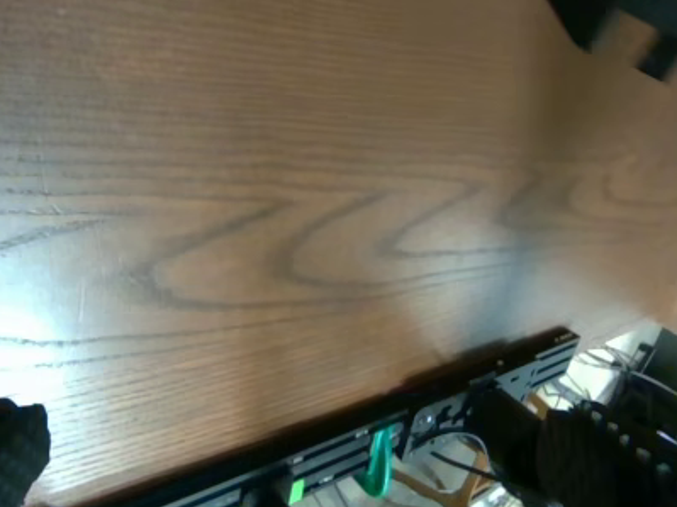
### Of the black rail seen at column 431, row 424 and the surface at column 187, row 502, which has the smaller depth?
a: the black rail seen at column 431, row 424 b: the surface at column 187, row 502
b

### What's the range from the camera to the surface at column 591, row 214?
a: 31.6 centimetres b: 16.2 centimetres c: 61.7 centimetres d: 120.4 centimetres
c

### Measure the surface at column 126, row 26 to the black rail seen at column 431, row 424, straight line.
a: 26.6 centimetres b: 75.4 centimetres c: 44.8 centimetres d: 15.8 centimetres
c

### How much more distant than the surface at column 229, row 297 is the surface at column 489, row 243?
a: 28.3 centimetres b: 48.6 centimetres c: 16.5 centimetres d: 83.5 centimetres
c

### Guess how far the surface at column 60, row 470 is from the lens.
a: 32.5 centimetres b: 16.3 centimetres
a

